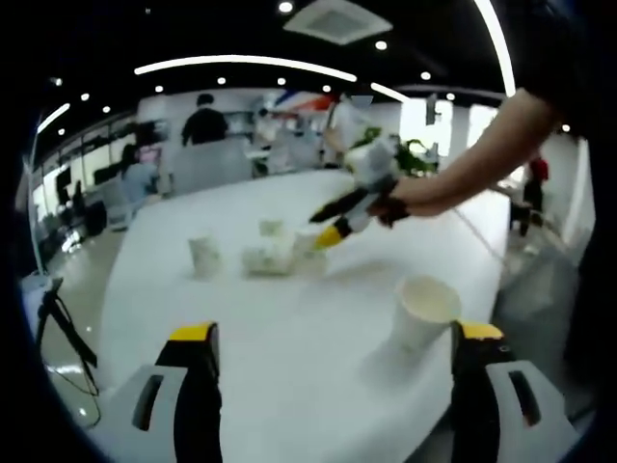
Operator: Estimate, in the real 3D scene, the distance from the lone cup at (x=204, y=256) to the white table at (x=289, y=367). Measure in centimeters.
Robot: approx 23.9 centimeters
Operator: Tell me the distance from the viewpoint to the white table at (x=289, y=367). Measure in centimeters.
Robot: The white table at (x=289, y=367) sits about 20.6 centimeters away.
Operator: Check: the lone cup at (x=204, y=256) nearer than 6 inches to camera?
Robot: no
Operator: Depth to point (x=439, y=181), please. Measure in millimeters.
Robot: 278 millimeters or so.
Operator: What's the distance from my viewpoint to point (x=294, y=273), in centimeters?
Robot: I'd estimate 36.9 centimeters.
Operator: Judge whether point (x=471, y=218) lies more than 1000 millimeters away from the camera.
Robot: no
